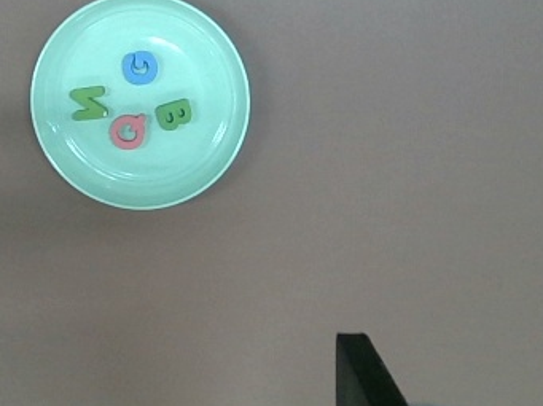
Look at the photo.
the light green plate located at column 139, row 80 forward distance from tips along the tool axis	42 cm
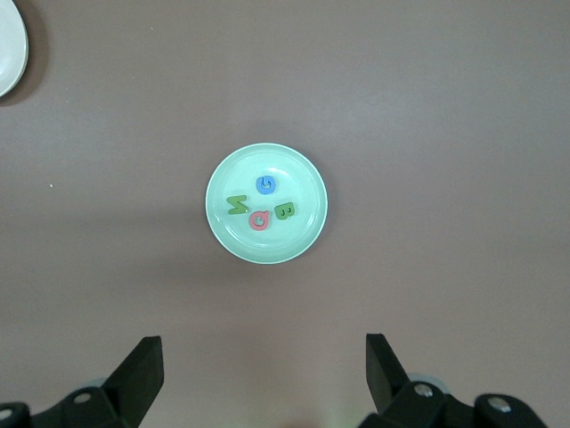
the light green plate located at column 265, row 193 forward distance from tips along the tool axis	43 cm
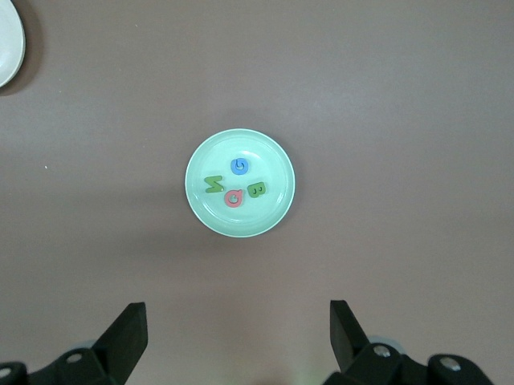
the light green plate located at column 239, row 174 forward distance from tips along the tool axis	43 cm
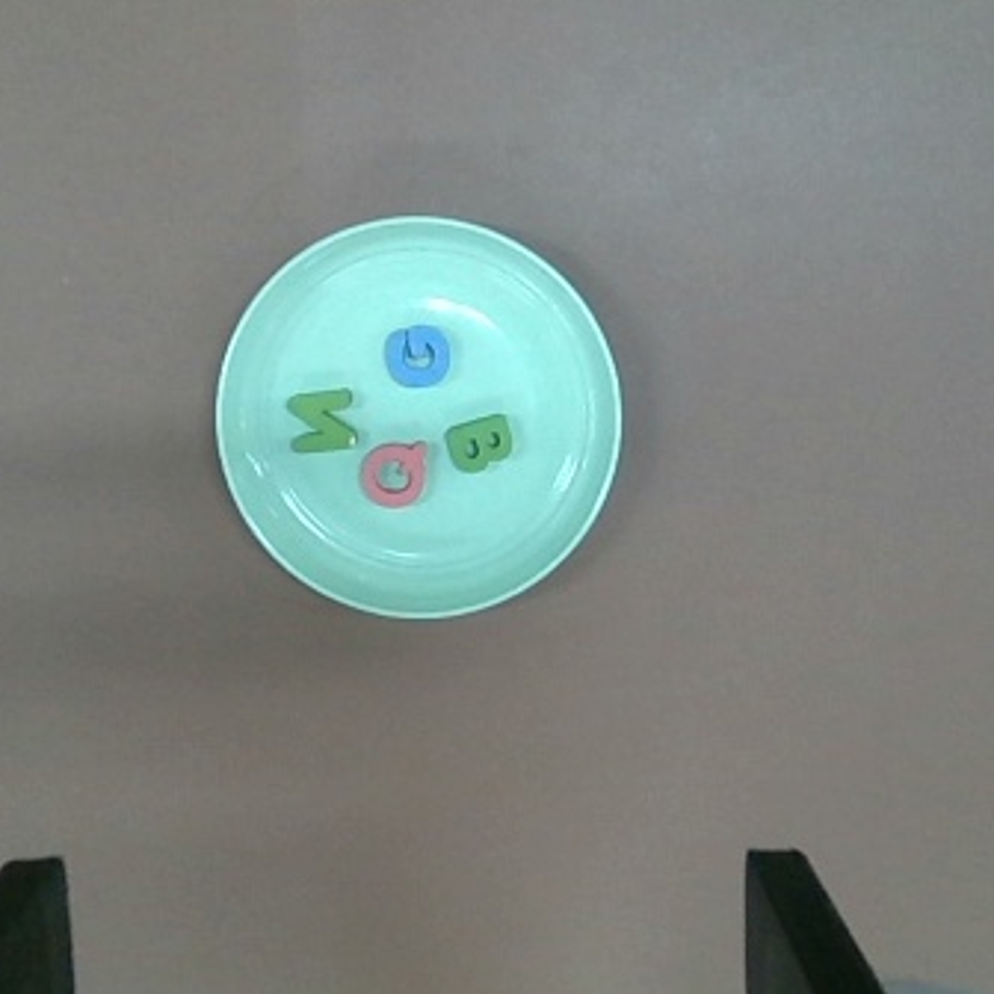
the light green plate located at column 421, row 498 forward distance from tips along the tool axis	43 cm
